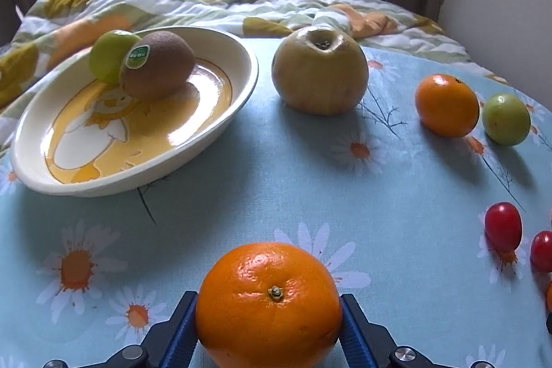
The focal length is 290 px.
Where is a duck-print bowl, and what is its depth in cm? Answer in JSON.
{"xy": [86, 140], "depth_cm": 17.8}
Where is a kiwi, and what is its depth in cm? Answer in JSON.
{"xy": [160, 63], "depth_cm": 16.9}
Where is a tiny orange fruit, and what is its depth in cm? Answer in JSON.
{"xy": [268, 310], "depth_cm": 9.0}
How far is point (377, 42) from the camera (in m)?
0.667
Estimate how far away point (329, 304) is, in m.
0.097
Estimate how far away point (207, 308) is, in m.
0.096
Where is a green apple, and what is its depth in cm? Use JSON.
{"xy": [109, 52], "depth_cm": 17.5}
